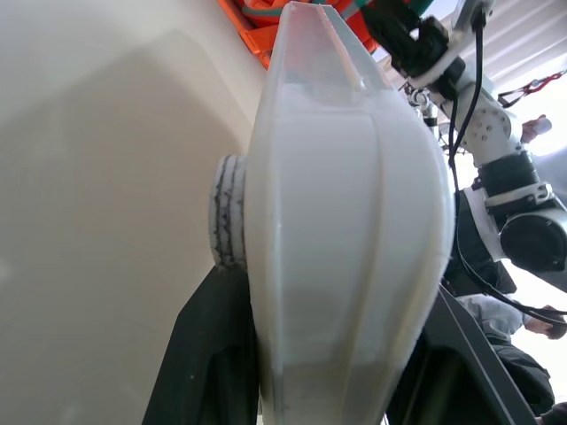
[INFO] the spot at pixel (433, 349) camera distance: 0.058 meters.
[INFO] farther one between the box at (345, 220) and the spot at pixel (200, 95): The spot at pixel (200, 95).
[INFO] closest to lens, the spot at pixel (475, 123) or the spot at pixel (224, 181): The spot at pixel (224, 181).
